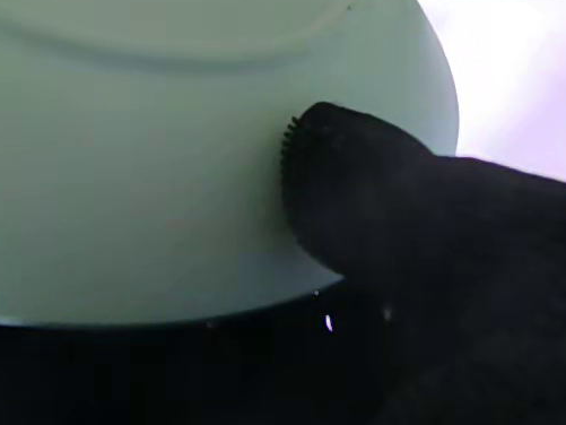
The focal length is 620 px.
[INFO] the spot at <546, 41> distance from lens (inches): 25
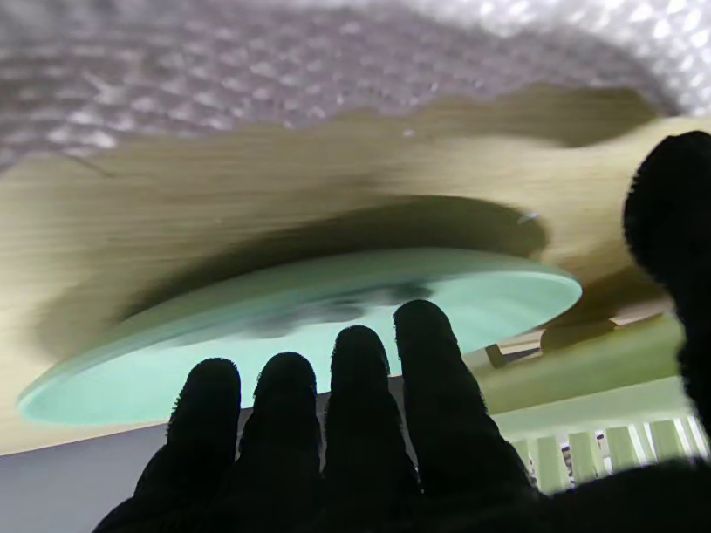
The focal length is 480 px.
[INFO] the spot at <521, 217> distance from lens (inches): 6
